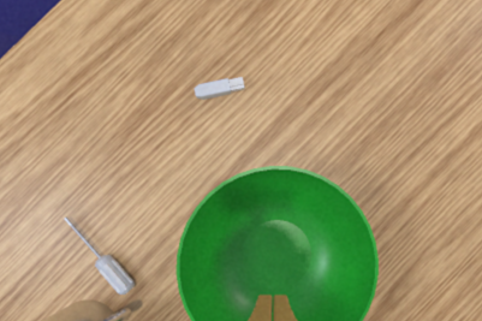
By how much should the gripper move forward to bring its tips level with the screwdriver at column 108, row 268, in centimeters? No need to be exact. 19 cm
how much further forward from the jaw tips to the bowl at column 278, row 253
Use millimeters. 205 mm
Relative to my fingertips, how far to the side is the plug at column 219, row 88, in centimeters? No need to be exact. 6 cm to the left
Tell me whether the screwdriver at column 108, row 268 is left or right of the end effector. Left
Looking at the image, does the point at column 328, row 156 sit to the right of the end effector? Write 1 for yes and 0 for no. 1
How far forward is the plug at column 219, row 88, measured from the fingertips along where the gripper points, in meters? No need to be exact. 0.20 m
